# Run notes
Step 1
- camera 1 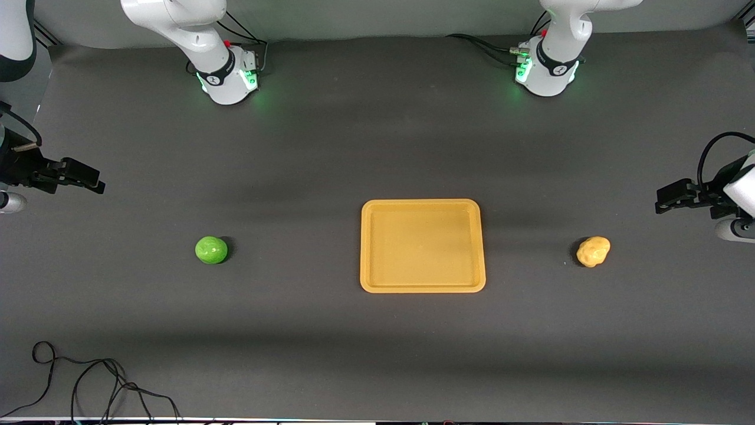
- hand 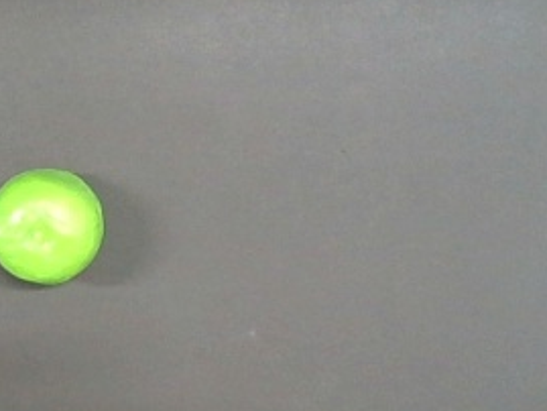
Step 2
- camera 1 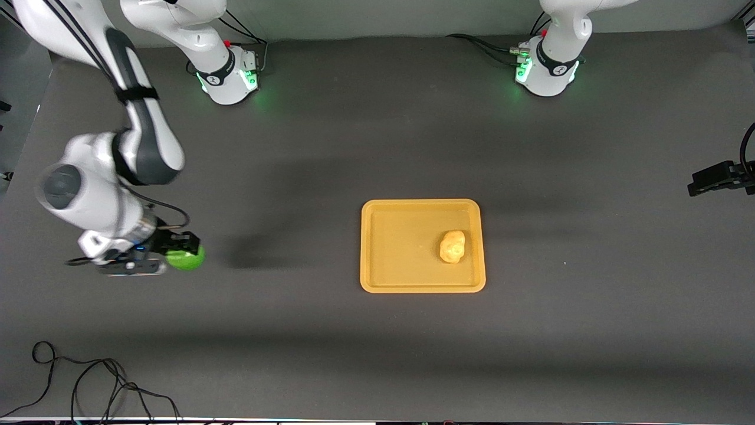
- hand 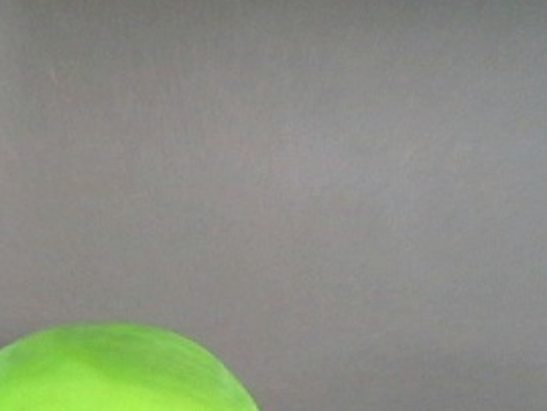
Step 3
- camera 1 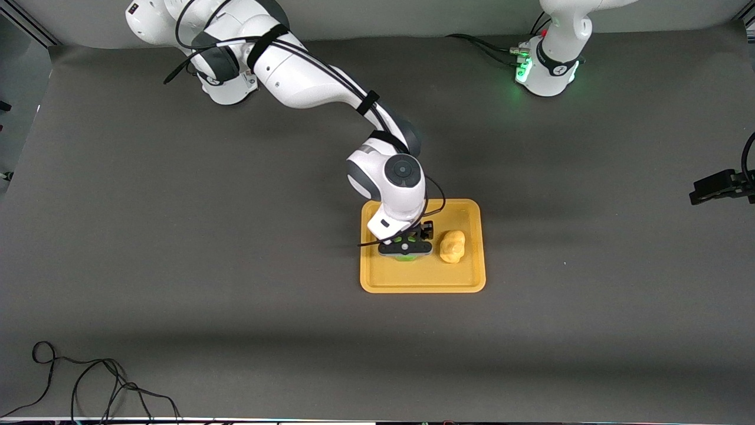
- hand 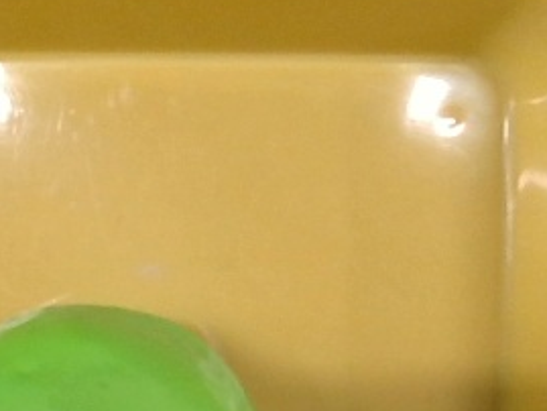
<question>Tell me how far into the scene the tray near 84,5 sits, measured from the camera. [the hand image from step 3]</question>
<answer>about 7.1 inches</answer>
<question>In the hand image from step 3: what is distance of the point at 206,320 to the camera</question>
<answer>about 7.8 inches</answer>
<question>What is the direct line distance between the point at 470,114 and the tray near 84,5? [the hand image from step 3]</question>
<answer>about 3.9 inches</answer>
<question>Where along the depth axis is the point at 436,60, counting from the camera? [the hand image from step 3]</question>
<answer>about 8.2 inches</answer>
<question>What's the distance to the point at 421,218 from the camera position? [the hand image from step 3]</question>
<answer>about 8.1 inches</answer>
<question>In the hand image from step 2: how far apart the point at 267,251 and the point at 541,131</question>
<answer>about 5.1 inches</answer>
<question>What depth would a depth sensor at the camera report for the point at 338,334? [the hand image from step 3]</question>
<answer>about 7.9 inches</answer>
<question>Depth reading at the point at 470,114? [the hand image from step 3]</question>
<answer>about 8.3 inches</answer>
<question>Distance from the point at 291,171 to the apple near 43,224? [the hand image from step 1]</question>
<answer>about 7.3 inches</answer>
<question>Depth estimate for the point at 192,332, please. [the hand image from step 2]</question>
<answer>about 13.4 inches</answer>
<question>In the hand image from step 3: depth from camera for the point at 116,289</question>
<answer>about 7.6 inches</answer>
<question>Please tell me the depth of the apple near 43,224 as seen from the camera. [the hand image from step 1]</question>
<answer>about 19.0 inches</answer>
